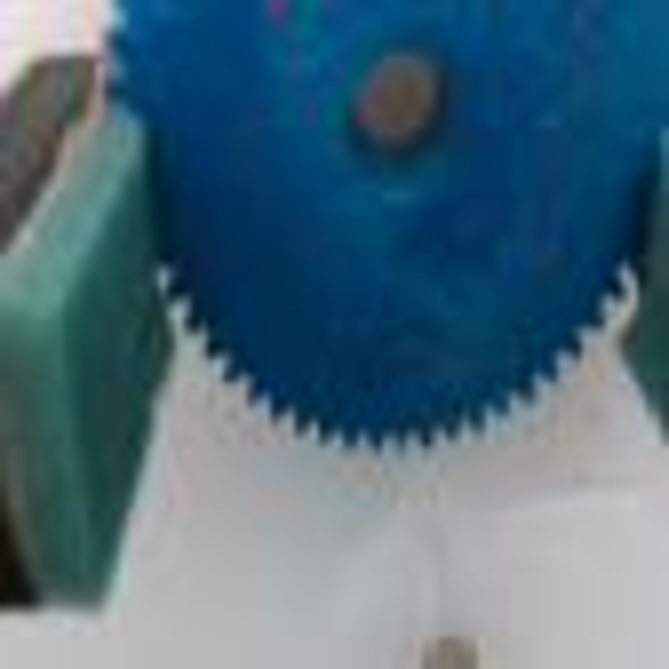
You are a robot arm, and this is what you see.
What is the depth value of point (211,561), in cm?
27.6 cm

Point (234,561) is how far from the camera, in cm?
27.6 cm

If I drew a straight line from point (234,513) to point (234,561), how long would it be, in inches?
1.1 in

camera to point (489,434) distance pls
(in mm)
284 mm

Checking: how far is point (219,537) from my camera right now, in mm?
272 mm

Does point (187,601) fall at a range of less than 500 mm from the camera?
yes

